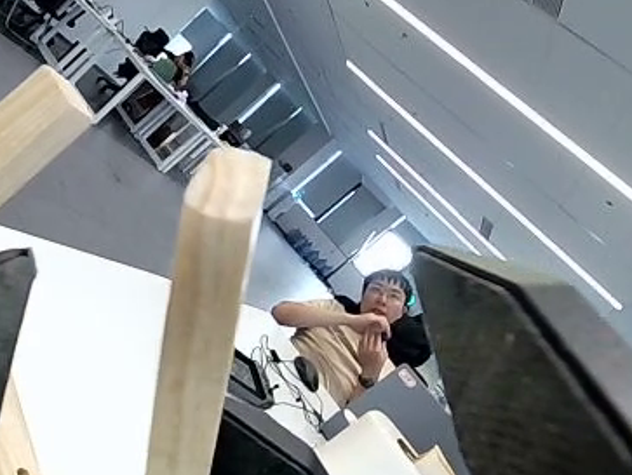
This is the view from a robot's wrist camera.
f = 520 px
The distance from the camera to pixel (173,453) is 105 millimetres.
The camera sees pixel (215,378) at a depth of 99 millimetres.
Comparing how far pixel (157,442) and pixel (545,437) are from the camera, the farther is pixel (157,442).
